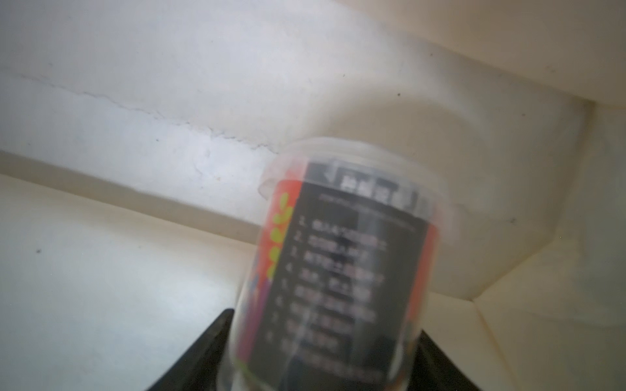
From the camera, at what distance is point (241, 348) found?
2.72 inches

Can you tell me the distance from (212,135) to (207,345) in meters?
0.08

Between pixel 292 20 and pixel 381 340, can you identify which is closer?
pixel 381 340

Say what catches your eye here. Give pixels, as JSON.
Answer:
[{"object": "seed jar", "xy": [345, 257]}]

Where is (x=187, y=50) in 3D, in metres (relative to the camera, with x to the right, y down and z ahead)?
(-0.058, -0.062, 0.102)

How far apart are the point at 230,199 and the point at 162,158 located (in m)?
0.04

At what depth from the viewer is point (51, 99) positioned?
0.10 metres

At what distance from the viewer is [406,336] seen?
2.70 inches

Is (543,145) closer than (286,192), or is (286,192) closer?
(286,192)

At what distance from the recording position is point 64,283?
0.10 m

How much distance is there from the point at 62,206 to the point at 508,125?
223 mm

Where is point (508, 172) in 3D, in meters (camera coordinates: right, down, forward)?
(0.102, -0.010, 0.113)

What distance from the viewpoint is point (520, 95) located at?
0.359 ft

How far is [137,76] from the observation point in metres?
0.10

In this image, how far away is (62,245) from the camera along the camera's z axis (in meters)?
0.10

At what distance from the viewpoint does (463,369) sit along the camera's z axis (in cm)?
11.3

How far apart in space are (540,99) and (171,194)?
19.0cm

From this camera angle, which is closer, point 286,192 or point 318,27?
point 286,192
